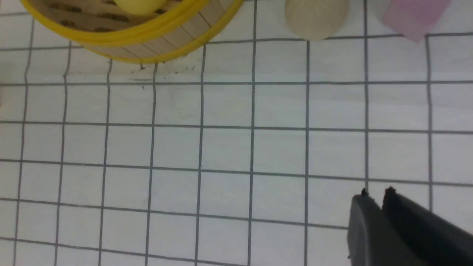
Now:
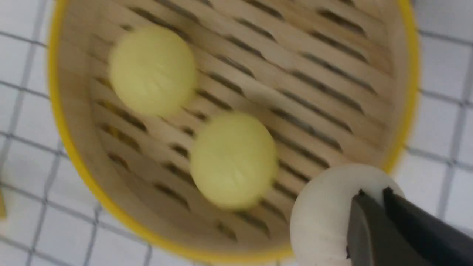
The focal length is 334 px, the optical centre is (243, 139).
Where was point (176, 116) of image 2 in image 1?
out of view
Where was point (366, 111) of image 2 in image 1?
out of view
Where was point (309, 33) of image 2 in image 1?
out of view
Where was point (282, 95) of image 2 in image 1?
out of view
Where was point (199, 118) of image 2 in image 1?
out of view
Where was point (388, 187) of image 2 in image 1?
on the gripper
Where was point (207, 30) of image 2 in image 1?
out of view
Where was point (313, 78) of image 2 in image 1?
out of view
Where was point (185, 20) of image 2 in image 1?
out of view
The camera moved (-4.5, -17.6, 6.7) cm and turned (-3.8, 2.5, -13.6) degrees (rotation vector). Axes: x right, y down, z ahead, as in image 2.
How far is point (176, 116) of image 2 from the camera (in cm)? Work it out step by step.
In image 1: out of view, so can't triangulate
Depth by eye ≈ 24.0 cm
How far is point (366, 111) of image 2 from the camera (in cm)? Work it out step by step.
In image 1: out of view, so can't triangulate
Depth by eye ≈ 21.1 cm
